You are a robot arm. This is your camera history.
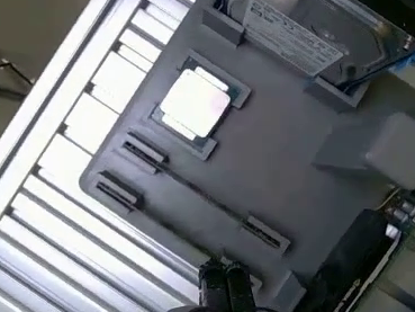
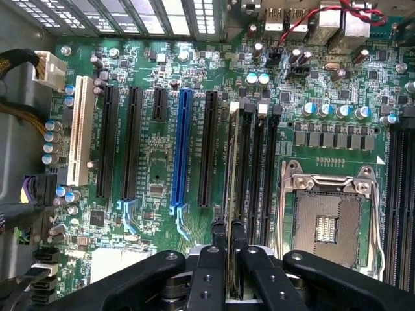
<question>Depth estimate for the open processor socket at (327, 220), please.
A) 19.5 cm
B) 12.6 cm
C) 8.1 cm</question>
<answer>A</answer>
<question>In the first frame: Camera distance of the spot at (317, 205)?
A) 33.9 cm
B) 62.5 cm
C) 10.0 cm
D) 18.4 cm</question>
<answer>A</answer>
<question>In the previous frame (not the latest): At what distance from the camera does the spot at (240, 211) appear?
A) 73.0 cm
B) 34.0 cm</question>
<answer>B</answer>
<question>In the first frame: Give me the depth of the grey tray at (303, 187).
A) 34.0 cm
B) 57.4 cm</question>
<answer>A</answer>
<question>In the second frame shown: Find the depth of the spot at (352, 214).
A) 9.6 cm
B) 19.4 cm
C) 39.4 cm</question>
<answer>B</answer>
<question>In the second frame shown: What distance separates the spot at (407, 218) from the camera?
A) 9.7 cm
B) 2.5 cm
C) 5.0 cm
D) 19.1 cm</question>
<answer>D</answer>
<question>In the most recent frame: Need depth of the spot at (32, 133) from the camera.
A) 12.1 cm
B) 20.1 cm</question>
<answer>B</answer>
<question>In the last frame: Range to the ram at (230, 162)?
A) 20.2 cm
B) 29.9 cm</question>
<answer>A</answer>
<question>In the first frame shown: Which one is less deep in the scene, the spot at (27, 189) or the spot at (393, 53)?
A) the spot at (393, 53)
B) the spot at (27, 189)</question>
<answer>A</answer>
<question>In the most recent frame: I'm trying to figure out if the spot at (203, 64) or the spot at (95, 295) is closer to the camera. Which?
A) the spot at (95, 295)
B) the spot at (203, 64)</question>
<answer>A</answer>
